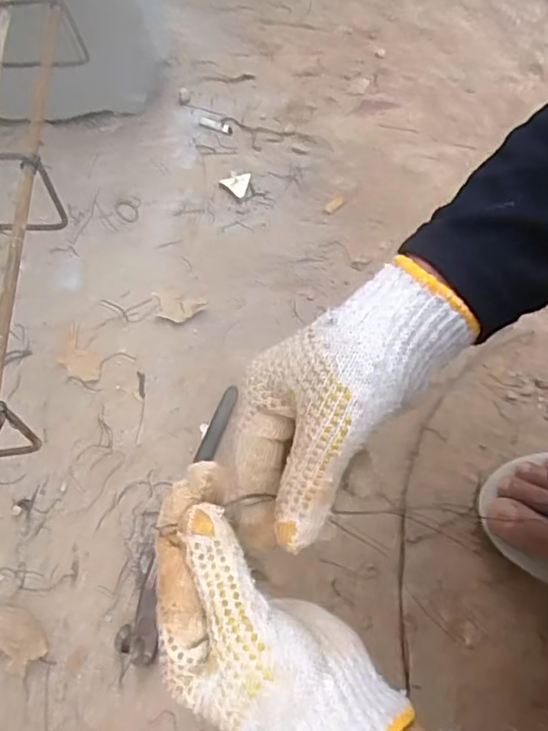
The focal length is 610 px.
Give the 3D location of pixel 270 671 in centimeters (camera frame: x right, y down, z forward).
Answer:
(-0.2, 12.5, 26.0)

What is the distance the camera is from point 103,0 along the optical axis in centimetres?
56.7

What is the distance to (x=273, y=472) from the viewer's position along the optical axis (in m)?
0.308

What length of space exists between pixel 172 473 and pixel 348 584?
169 millimetres

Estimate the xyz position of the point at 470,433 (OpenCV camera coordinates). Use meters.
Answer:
(0.165, 0.056, 0.523)

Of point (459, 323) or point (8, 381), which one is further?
point (8, 381)

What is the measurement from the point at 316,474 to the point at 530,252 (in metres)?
0.137

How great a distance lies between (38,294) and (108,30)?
0.283 meters

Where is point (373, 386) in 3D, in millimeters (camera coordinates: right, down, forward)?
(43, 9, 266)

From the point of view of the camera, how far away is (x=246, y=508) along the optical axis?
1.011 ft

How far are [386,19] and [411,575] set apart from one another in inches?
25.45

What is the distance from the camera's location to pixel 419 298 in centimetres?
26.8

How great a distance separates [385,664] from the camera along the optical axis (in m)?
0.456

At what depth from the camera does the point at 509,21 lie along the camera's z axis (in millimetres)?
716

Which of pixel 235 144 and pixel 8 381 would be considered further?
pixel 235 144

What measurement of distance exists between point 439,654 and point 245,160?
505mm

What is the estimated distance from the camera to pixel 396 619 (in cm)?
46.9

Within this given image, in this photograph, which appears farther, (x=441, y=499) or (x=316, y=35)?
(x=316, y=35)

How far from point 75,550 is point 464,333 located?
0.371 m

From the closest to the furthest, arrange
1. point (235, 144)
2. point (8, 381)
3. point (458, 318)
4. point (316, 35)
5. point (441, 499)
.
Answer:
point (458, 318) → point (441, 499) → point (8, 381) → point (235, 144) → point (316, 35)

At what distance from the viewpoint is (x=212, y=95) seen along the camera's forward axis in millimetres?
707

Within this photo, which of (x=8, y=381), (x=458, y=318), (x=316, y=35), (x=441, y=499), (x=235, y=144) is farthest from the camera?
(x=316, y=35)

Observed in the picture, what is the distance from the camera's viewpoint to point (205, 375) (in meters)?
0.562
